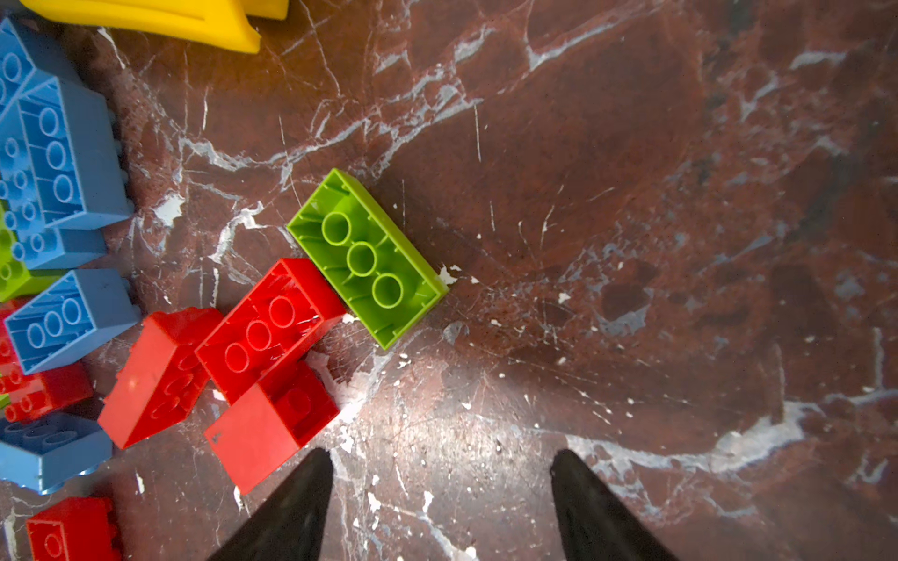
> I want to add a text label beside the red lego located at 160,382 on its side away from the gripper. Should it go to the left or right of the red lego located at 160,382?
Left.
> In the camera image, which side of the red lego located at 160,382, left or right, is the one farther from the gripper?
Left.
